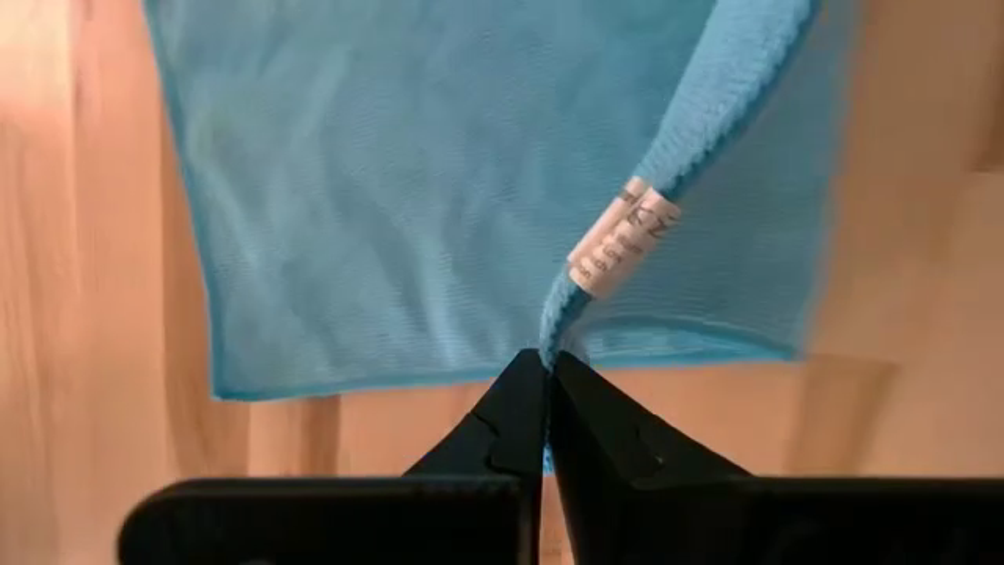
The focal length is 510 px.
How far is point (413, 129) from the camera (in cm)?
19.7
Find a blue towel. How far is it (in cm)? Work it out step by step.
Position in the image: (416, 135)
Opposite edges: (189, 200), (825, 200)
Span in the image = 825 - 189 = 636 px
Physical span ≈ 25.2 cm
Distance = focal length * physical span / span in the image = 510 * 25.2 / 636 = 20.2 cm
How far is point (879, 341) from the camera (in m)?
0.18
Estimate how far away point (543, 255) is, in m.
0.20
